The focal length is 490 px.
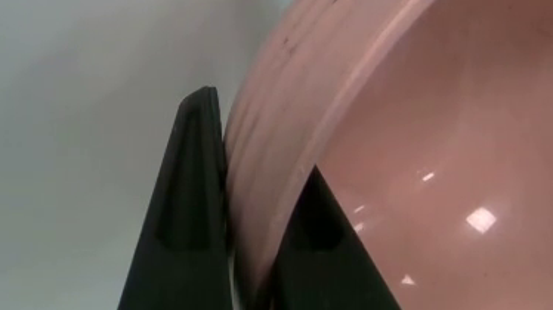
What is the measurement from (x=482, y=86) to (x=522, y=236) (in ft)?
0.185

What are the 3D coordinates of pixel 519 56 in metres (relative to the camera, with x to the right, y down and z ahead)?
(0.070, -0.029, 0.155)

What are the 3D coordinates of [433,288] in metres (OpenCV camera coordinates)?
(0.051, 0.044, 0.174)

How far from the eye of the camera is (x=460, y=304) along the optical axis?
0.175 m

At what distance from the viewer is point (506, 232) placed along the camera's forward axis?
18.1 centimetres

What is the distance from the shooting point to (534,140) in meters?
0.171

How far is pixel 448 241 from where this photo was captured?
0.177 meters

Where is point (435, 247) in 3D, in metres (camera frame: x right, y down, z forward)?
(0.052, 0.031, 0.176)

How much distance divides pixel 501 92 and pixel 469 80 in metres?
0.012

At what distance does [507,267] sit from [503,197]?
2.4 cm

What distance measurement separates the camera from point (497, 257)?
18.0 centimetres

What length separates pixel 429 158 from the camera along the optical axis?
16.9cm

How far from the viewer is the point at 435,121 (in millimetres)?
163

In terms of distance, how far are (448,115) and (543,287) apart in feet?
0.222

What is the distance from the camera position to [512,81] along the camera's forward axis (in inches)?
6.31

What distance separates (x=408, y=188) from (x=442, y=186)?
0.039ft

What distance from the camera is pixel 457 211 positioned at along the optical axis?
17.7 centimetres
